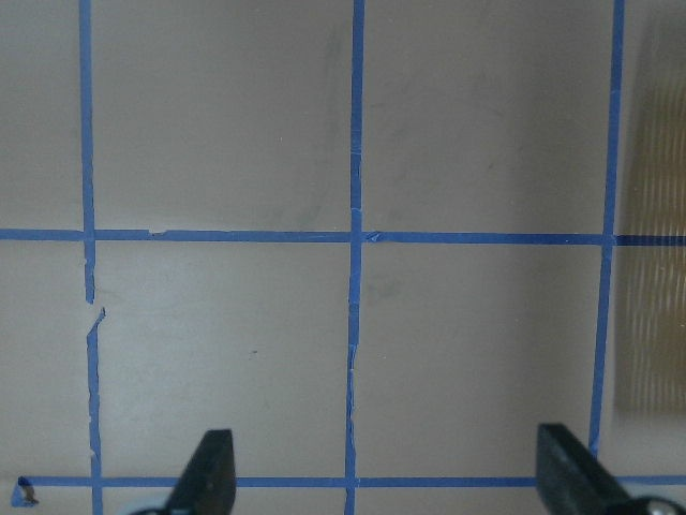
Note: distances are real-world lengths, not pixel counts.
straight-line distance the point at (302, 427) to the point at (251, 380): 6.8 cm
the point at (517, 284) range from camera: 47.2 cm
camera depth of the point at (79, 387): 47.1 cm
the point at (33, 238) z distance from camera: 45.8 cm
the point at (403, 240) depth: 46.6 cm
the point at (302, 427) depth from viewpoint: 48.0 cm
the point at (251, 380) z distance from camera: 47.5 cm
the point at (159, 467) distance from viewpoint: 48.1 cm
